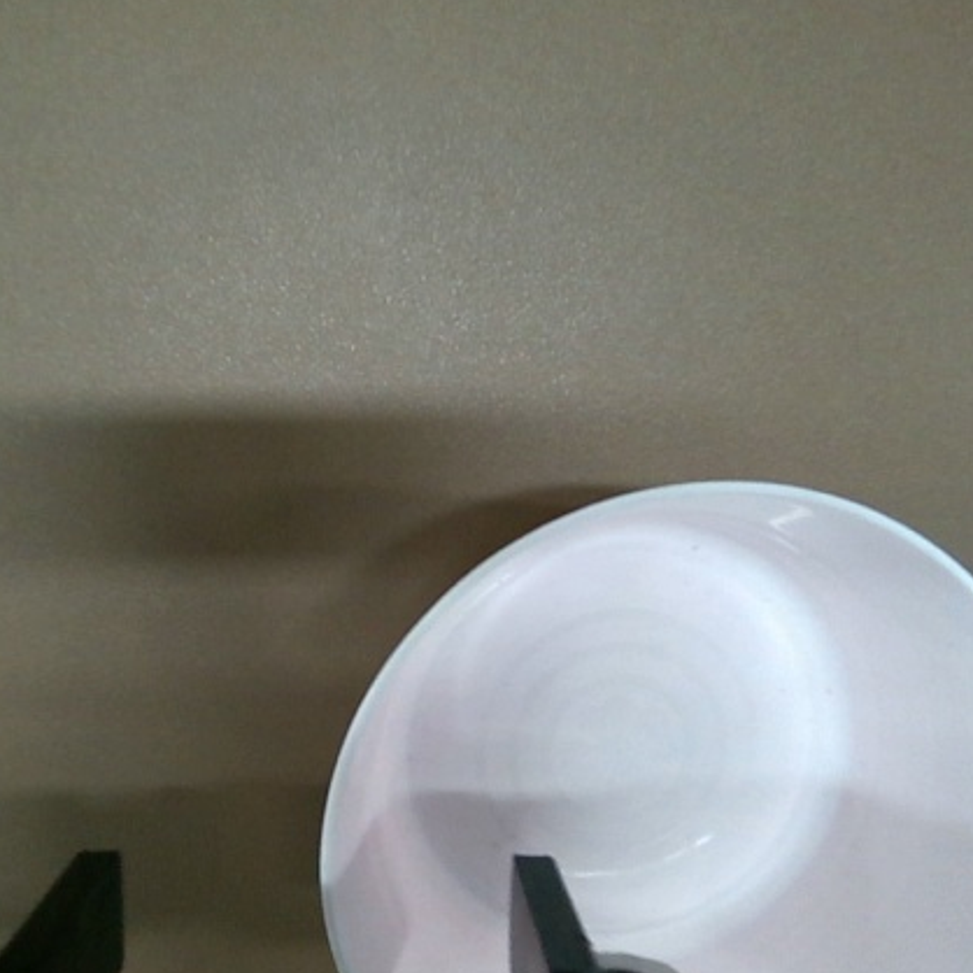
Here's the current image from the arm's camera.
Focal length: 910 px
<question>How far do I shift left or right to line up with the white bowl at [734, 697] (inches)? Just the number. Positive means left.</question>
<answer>-3.3</answer>
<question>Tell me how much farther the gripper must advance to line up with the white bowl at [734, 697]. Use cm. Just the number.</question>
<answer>2.0</answer>
